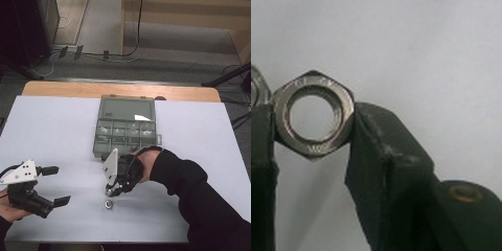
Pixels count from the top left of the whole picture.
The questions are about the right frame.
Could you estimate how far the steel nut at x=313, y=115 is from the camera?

About 131 mm.

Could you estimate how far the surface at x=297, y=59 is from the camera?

About 136 mm.

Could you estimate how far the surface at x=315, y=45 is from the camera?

About 138 mm.

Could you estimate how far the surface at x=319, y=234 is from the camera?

About 128 mm.

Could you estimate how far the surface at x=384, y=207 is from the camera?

About 78 mm.

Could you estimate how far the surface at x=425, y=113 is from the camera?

About 144 mm.

